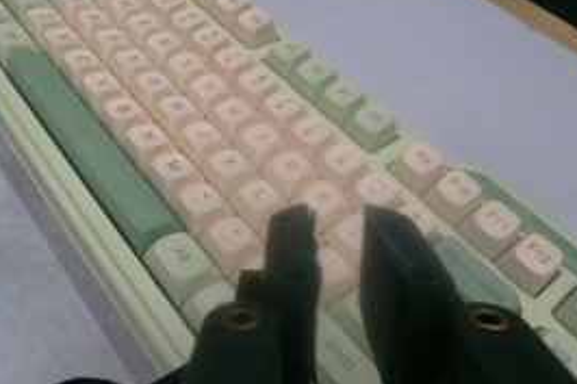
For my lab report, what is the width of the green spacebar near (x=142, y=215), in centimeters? 1.8 centimeters
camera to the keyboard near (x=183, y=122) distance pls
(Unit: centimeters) 19.3 centimeters
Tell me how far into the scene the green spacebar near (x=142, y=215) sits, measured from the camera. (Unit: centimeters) 16.1 centimeters
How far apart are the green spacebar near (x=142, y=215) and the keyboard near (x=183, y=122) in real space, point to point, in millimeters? 51 millimeters
